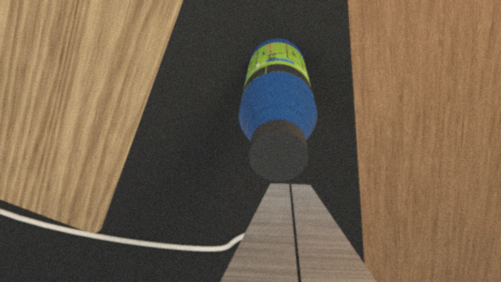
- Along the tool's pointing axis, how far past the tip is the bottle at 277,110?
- 0.067 m.
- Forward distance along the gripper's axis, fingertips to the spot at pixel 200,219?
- 0.191 m more.
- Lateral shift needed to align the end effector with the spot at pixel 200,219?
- 0.083 m left, approximately.
